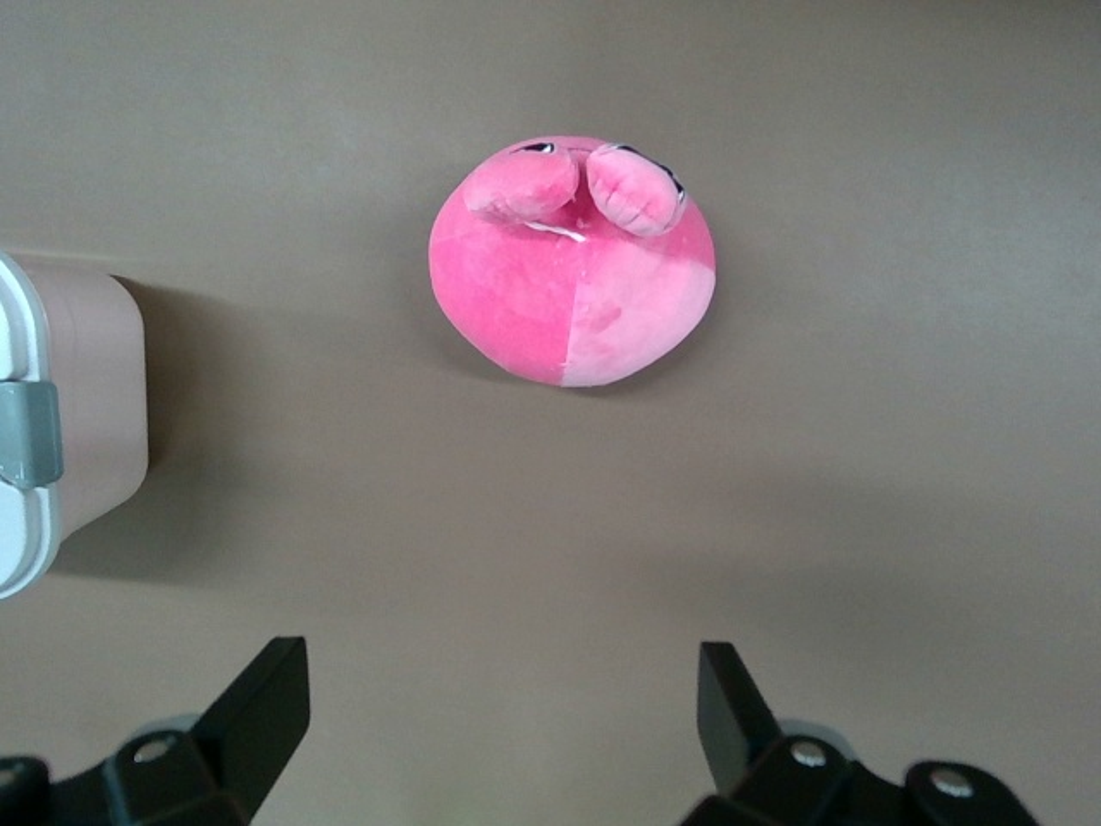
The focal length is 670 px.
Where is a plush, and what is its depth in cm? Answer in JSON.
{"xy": [572, 250], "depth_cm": 37.7}
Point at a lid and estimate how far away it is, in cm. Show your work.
Position in the image: (28, 396)
Edges: (30, 284), (30, 582)
Size in the image = 582 − 284 = 298 px
Physical size ≈ 18.6 cm
Depth = focal length × physical size ÷ size in the image = 670 × 18.6 ÷ 298 = 41.8 cm
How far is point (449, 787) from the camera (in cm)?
60.6
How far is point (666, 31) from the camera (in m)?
0.475
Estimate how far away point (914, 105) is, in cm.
47.5
